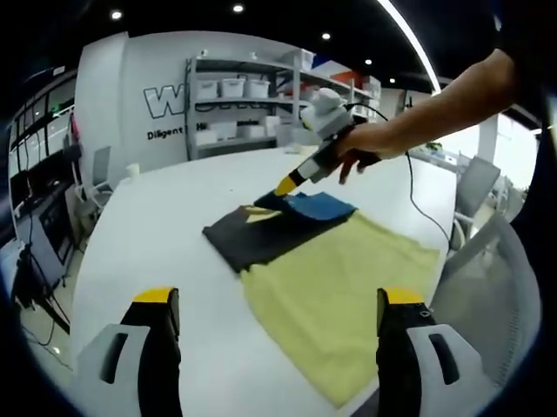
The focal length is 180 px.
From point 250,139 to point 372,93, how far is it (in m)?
4.001

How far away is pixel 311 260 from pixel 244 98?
2254 millimetres

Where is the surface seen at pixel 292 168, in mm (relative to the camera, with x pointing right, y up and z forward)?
(48, 174, 811)

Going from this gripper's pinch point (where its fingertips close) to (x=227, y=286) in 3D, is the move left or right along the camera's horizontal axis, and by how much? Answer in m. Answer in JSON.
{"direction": "left", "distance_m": 0.079}

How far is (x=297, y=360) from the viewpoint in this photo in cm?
15.2

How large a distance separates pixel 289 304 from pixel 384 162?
1228 millimetres

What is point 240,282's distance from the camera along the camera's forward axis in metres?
0.258

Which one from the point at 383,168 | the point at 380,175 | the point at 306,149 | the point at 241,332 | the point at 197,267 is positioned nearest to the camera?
the point at 241,332

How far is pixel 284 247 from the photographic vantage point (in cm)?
32.7

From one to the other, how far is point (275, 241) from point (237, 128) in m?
2.577

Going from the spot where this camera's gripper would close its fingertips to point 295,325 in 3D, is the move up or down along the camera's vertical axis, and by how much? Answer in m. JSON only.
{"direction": "down", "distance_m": 0.096}

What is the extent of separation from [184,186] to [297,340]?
24.40 inches

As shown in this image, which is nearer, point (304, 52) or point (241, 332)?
point (241, 332)

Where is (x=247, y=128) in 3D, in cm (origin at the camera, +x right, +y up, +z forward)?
(-48.2, 111.9, 239.2)

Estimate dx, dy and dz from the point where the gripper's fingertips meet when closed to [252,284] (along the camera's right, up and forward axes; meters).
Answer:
(-0.039, -0.058, 0.119)

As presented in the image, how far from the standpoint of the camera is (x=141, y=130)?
5.874 feet

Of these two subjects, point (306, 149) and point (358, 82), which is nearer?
point (306, 149)

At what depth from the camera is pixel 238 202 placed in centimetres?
49.6

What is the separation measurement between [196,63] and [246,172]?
1.995 metres

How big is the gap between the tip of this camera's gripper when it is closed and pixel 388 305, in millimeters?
76

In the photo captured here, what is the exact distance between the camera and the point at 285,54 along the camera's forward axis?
239.5 cm

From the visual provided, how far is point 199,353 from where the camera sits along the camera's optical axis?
14.9cm

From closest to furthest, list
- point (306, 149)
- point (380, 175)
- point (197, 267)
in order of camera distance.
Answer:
point (197, 267)
point (380, 175)
point (306, 149)

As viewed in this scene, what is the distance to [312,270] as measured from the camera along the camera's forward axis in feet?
0.930

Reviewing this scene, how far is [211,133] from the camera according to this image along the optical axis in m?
2.003

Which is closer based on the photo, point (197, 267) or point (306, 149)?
point (197, 267)

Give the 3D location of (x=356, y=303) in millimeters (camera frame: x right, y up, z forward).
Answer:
(105, -136, 221)
